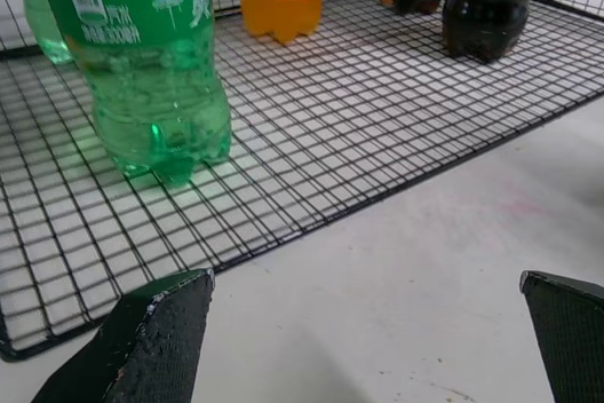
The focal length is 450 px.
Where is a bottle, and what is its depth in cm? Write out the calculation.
Pixel: (280, 2)
Opposite edges: (241, 9), (320, 9)
Apparent size = 320 − 241 = 79 px
True size ≈ 5.8 cm
Distance from the camera = focal length × true size ÷ apparent size = 450 × 5.8 ÷ 79 = 33.0 cm
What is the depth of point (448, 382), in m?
0.145
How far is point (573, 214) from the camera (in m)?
0.208
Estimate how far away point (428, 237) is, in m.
0.195
